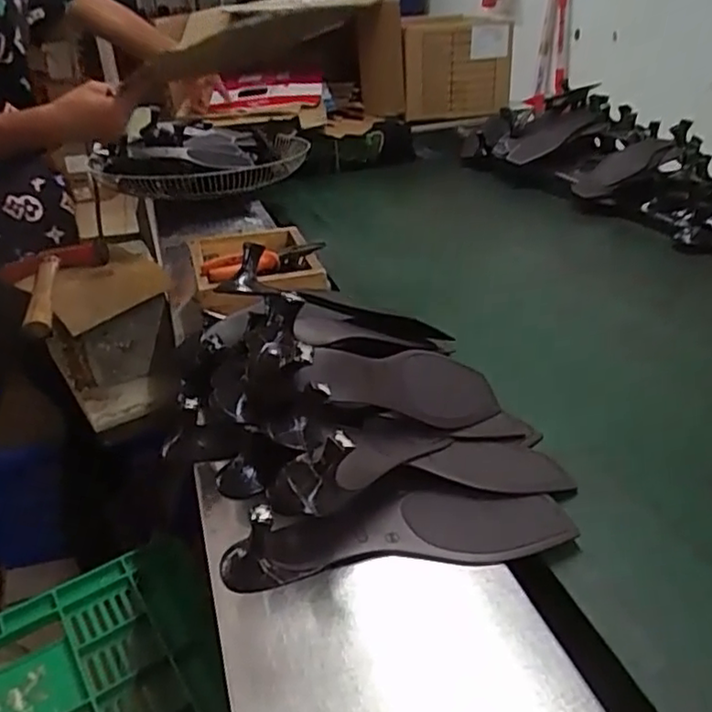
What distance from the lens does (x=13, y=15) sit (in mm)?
1104

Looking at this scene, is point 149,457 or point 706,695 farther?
point 149,457

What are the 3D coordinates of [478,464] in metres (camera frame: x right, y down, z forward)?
(0.101, 0.090, 0.541)

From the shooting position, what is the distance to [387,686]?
392 millimetres

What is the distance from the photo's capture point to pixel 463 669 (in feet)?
1.281

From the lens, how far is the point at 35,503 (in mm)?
1474

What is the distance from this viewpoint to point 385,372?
552mm

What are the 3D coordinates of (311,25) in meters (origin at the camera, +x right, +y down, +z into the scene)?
(-0.110, -0.823, 1.620)

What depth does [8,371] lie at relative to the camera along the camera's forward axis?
47.85 inches

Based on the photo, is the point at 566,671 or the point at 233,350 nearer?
the point at 566,671

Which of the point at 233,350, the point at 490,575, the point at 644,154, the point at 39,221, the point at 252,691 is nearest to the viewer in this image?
the point at 252,691

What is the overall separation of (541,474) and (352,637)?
220 mm

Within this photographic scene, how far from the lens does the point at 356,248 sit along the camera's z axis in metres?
1.189

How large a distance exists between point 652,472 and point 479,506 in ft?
0.633

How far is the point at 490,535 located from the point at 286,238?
1.824 feet

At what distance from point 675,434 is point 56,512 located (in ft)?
4.357

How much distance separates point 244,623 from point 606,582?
25.3 cm

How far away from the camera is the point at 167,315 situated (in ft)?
2.934

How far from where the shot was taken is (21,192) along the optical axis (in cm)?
105.1

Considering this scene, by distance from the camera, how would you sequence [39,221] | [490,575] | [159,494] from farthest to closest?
1. [159,494]
2. [39,221]
3. [490,575]

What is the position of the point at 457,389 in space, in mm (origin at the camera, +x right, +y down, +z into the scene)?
(91, 30, 587)

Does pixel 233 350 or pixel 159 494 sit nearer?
pixel 233 350

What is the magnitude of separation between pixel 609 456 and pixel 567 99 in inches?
45.54
